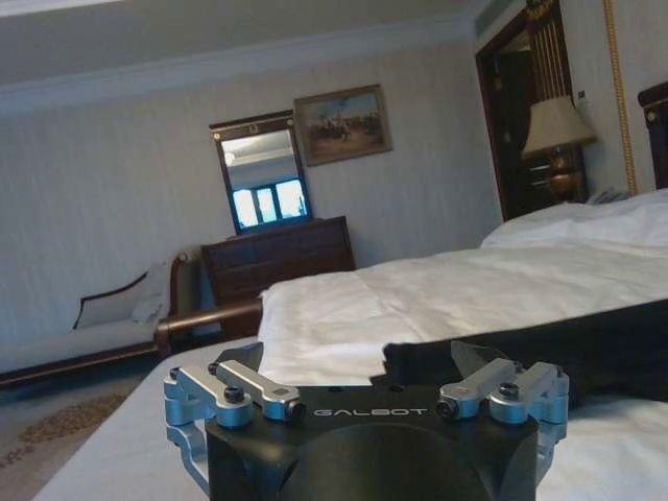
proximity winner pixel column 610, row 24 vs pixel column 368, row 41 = pixel column 610, row 24
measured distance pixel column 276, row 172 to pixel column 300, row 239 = 0.8 metres
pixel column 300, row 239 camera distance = 3.2 metres
